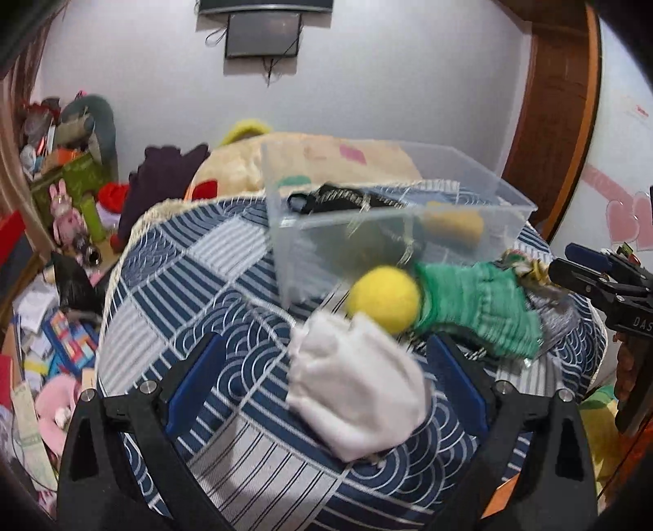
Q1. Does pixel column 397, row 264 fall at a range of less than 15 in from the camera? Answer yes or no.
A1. yes

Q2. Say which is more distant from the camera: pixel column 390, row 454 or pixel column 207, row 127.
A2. pixel column 207, row 127

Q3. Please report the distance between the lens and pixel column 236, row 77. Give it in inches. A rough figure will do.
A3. ~41 in

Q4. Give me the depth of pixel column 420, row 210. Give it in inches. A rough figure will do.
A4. ~6 in

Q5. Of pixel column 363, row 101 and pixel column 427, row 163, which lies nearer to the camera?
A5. pixel column 427, row 163

